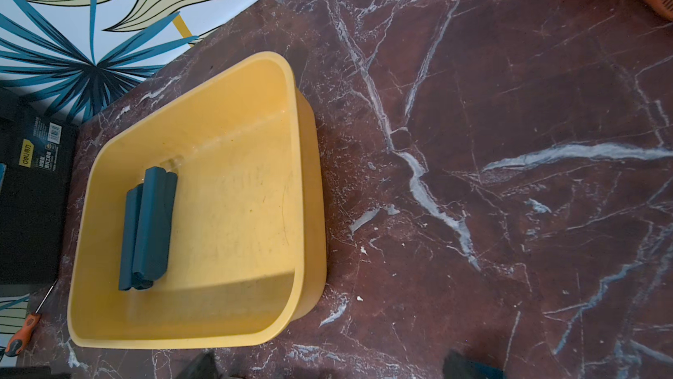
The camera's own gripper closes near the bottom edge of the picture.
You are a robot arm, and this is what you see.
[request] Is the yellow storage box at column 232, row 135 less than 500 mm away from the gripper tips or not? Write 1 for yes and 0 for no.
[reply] 1
